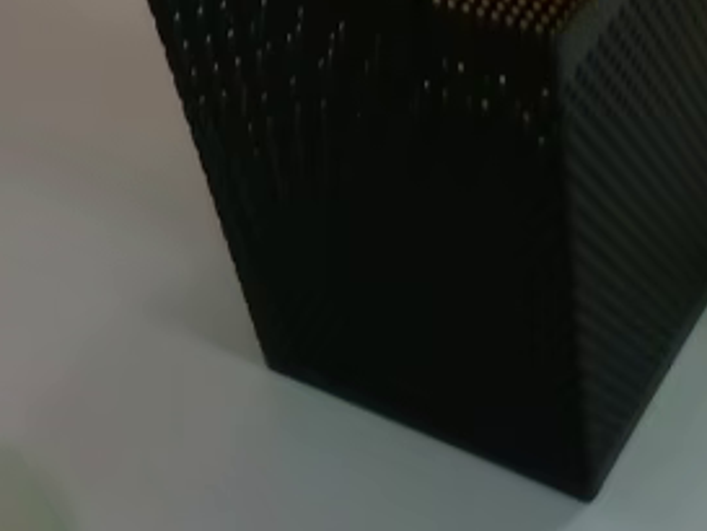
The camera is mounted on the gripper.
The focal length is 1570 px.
<question>What's the z-distance of pixel (350,325) from the camera?</question>
<answer>Around 10.9 in.</answer>
<question>Which of these is closer to the viewer: the pen holder at (467,192) or pixel (40,382)?</question>
<answer>It's the pen holder at (467,192).</answer>
<question>Estimate the camera's range to pixel (539,288).</question>
<answer>The depth is 9.3 in.</answer>
